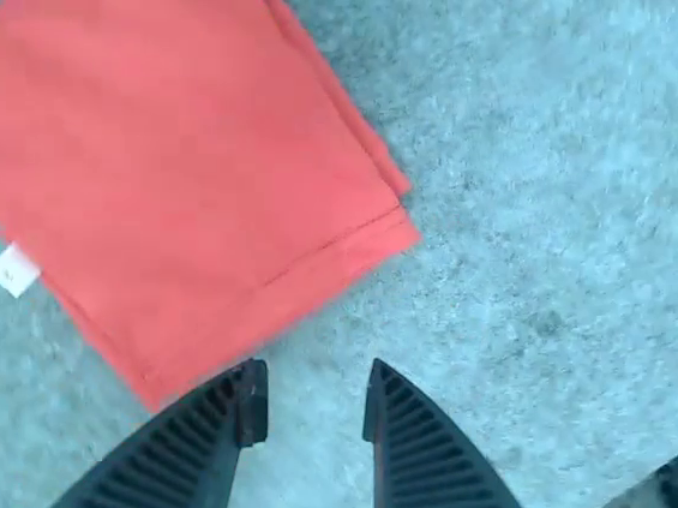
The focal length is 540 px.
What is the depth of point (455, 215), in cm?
24.8
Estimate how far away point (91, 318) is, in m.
0.220
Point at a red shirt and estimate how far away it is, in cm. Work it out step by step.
Location: (163, 180)
Opposite edges: (23, 250), (315, 47)
Span in the image = sqrt((315 - 23)^2 + (250 - 47)^2) = 356 px
Physical span: about 13.9 cm
Distance from the camera = focal length * physical span / span in the image = 540 * 13.9 / 356 = 21.1 cm
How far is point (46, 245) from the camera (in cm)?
20.7
